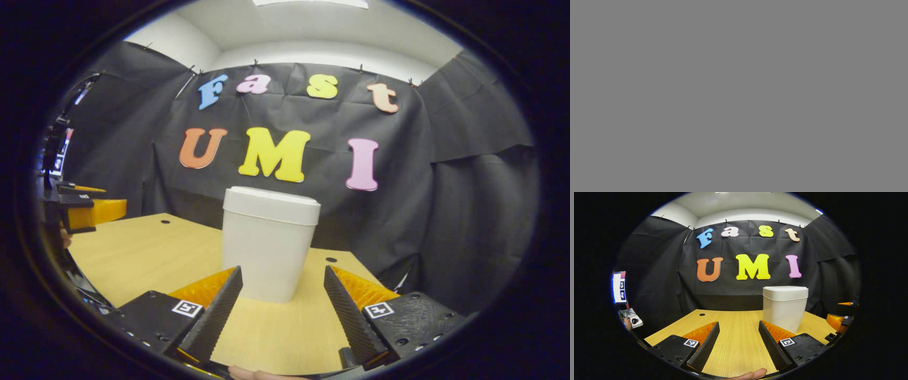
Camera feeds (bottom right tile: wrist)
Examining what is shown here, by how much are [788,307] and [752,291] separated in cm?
48.2

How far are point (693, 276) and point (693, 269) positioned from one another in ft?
0.331

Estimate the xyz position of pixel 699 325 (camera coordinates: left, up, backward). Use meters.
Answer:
(0.243, -0.258, -0.414)

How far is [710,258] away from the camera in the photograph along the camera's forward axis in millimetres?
787

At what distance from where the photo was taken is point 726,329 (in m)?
0.407

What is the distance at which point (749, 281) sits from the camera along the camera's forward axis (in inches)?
29.64

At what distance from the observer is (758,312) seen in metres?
0.653

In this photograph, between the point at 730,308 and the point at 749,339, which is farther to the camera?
the point at 730,308

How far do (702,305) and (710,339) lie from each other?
2.471 feet

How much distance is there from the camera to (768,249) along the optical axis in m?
0.757

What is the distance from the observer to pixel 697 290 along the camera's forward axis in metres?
0.754

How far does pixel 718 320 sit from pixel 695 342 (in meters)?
0.486

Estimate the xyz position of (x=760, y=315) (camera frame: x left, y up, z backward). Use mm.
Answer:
(-161, -238, -598)

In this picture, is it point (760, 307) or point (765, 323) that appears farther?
point (760, 307)

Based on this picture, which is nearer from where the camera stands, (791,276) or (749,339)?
(749,339)

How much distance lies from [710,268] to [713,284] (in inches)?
7.27

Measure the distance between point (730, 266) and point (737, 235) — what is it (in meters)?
0.427

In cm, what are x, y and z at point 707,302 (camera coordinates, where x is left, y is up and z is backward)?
(30.6, -15.2, -75.1)

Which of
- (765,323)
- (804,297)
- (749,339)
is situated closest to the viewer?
(765,323)

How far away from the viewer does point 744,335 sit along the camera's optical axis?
1.151 feet

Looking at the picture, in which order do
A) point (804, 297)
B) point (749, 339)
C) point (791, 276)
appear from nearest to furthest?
point (804, 297), point (749, 339), point (791, 276)

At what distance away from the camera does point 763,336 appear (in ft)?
0.341

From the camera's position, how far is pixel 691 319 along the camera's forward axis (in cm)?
48.2
